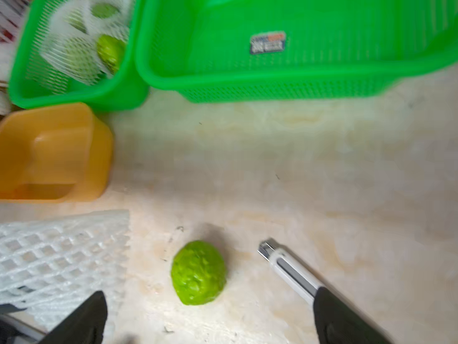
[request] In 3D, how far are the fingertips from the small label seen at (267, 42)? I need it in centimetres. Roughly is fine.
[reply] 37 centimetres
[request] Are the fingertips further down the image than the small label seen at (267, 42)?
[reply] yes
